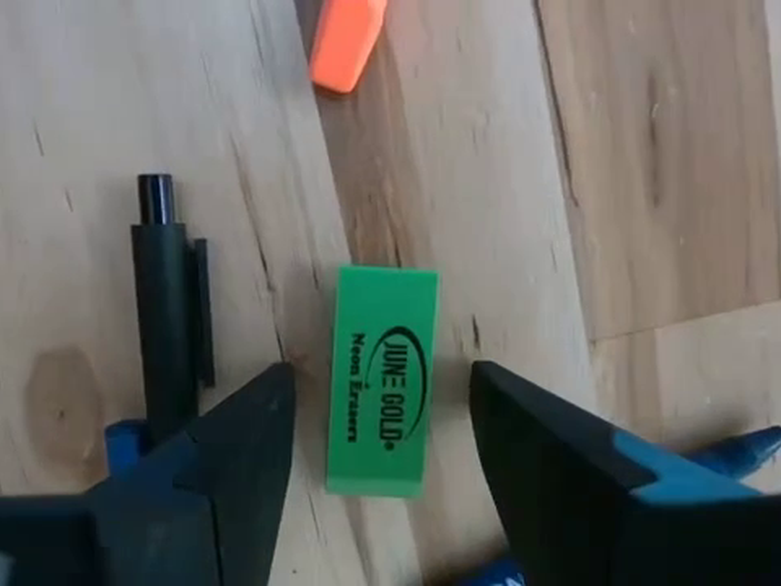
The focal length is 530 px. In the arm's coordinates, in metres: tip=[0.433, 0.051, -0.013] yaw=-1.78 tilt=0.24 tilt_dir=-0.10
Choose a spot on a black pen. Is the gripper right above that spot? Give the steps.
Black pen: at (168, 310)
Where the gripper would land: (390, 383)
Gap right in the image ≈ -0.039 m
Gap up in the image ≈ 0.017 m
Image right, in the arm's axes = (cos(yaw), sin(yaw)) = (cos(-1.78), sin(-1.78)) = (-0.208, -0.978)
Image up, in the arm's axes = (-sin(yaw), cos(yaw)) = (0.978, -0.208)
Move = gap right × image right + gap up × image up = -0.039 × (-0.208, -0.978) + 0.017 × (0.978, -0.208) = (0.025, 0.035) m
Goal = tip + move = (0.433, 0.051) + (0.025, 0.035) = (0.458, 0.086) m
Length of the move = √(0.025² + 0.035²) = 0.043 m
Lined up (within 0.02 m)? 0.043 ≥ 0.02, so no
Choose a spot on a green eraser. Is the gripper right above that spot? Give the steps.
Green eraser: at (381, 391)
Where the gripper would land: (390, 383)
Gap right in the image ≈ -0.003 m
Gap up in the image ≈ 0.003 m
Image right, in the arm's axes = (cos(yaw), sin(yaw)) = (cos(-1.78), sin(-1.78)) = (-0.208, -0.978)
Image up, in the arm's axes = (-sin(yaw), cos(yaw)) = (0.978, -0.208)
Move = gap right × image right + gap up × image up = -0.003 × (-0.208, -0.978) + 0.003 × (0.978, -0.208) = (0.004, 0.002) m
Goal = tip + move = (0.433, 0.051) + (0.004, 0.002) = (0.437, 0.053) m
Length of the move = √(0.004² + 0.002²) = 0.004 m
Lined up (within 0.02 m)? 0.004 < 0.02, so yes
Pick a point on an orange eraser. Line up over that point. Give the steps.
Orange eraser: at (349, 38)
Where the gripper would land: (390, 383)
Gap right in the image ≈ -0.009 m
Gap up in the image ≈ 0.062 m
Image right, in the arm's axes = (cos(yaw), sin(yaw)) = (cos(-1.78), sin(-1.78)) = (-0.208, -0.978)
Image up, in the arm's axes = (-sin(yaw), cos(yaw)) = (0.978, -0.208)
Move = gap right × image right + gap up × image up = -0.009 × (-0.208, -0.978) + 0.062 × (0.978, -0.208) = (0.063, -0.004) m
Goal = tip + move = (0.433, 0.051) + (0.063, -0.004) = (0.496, 0.047) m
Length of the move = √(0.063² + (-0.004)²) = 0.063 m
Lined up before the move (within 0.02 m)? 0.063 ≥ 0.02, so no
